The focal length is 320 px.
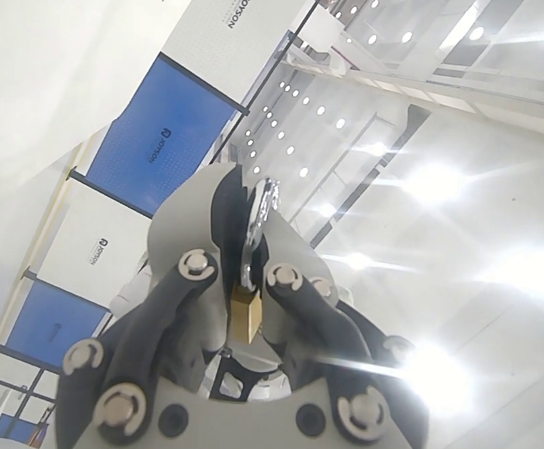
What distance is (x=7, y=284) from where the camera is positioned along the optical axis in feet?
10.918

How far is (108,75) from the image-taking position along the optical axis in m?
0.330

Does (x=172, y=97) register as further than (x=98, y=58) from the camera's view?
Yes

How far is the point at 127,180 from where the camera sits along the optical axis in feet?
10.518

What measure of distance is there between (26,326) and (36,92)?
5300 mm

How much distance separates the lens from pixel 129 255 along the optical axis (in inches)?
143.62

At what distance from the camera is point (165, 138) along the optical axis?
304.1 centimetres

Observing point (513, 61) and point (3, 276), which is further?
point (513, 61)

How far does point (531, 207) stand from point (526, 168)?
55.3 centimetres

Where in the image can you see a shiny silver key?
(261, 218)

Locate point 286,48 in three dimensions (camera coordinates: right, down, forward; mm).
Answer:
(139, -1589, 2808)

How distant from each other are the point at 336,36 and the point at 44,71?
7.954 meters

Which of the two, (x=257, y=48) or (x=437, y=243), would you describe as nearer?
(x=257, y=48)

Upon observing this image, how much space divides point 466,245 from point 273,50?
387.6 centimetres

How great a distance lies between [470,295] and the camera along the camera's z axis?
4571 millimetres

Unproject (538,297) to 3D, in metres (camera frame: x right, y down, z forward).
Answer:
(3.174, 0.872, 3.943)

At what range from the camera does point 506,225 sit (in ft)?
14.364

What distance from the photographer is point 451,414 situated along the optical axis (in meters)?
4.388
